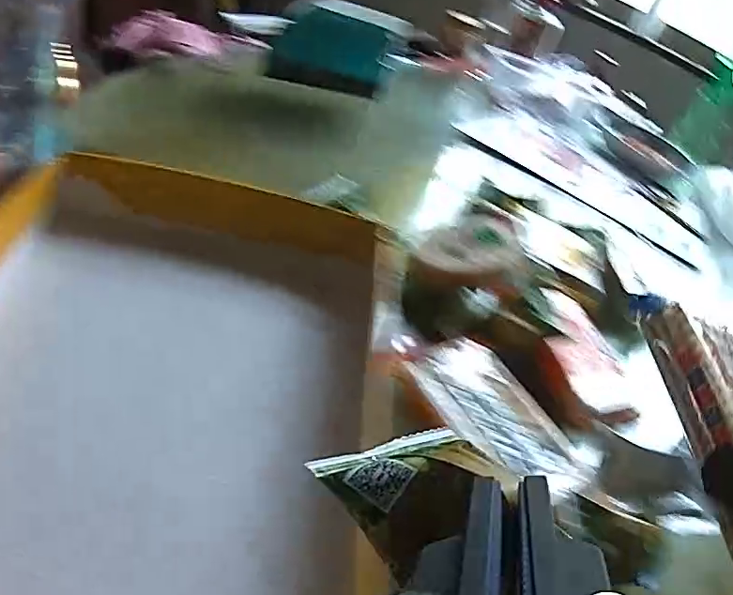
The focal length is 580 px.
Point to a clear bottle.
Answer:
(22, 59)

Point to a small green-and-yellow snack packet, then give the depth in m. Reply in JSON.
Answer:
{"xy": [382, 482], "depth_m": 0.133}

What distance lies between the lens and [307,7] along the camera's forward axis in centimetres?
55.5

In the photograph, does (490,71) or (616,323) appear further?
(490,71)

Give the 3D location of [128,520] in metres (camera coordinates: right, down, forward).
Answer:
(-0.101, 0.085, 0.209)

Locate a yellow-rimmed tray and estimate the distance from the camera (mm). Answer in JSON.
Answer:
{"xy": [204, 189], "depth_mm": 343}

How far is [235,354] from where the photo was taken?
0.954ft

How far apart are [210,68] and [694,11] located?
1.51m

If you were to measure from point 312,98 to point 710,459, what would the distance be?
0.55 meters

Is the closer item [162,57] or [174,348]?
[174,348]

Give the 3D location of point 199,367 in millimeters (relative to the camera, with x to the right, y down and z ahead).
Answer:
(-84, 33, 279)

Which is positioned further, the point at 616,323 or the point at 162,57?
the point at 162,57

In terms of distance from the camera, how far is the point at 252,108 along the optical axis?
1.807 ft

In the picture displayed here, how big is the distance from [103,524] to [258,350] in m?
0.12

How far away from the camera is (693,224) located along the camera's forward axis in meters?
0.63

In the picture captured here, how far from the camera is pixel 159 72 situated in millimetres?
564

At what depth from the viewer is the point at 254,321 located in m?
0.31

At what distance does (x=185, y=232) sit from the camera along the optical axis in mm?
349

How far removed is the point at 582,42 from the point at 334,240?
4.898 feet

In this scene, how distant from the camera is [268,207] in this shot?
347 mm
